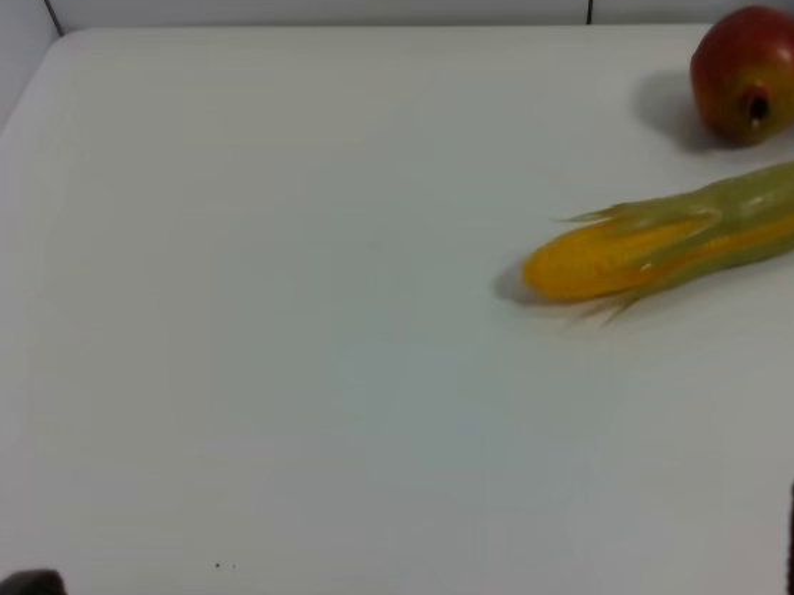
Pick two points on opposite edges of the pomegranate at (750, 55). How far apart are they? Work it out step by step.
Actual span ≈ 7.3 cm
Opposite edges: (743, 9), (763, 140)
Apparent span = √((763 − 743)² + (140 − 9)²) = 133 px
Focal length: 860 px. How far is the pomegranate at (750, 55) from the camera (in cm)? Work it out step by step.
Distance = focal length × actual span ÷ apparent span = 860 × 7.3 ÷ 133 = 47.2 cm
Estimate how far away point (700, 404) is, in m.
0.398
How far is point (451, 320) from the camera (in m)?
0.433
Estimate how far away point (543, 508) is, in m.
0.364
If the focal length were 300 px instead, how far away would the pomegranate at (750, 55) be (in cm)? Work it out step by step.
Distance = focal length × actual span ÷ apparent span = 300 × 7.3 ÷ 133 = 16.5 cm
